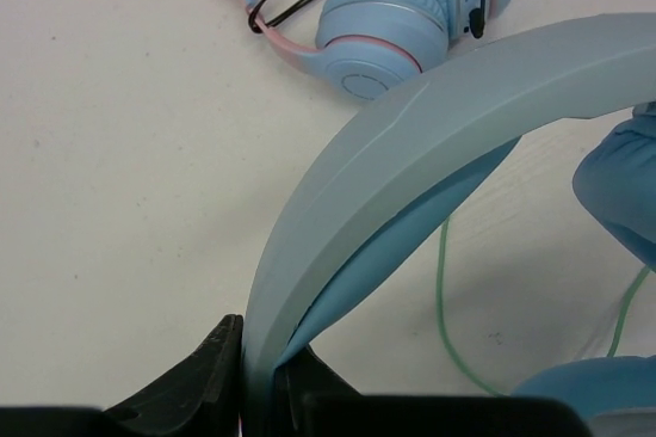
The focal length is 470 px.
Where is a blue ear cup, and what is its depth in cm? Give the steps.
Position in the image: (382, 35)
Opposite edges: (316, 40), (447, 40)
Size in the image = 447 − 316 = 131 px
Physical size ≈ 8.3 cm
Distance = focal length × physical size ÷ size in the image = 470 × 8.3 ÷ 131 = 29.8 cm
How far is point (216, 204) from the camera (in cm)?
37.9
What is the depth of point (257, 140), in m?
0.372
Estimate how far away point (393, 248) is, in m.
0.096
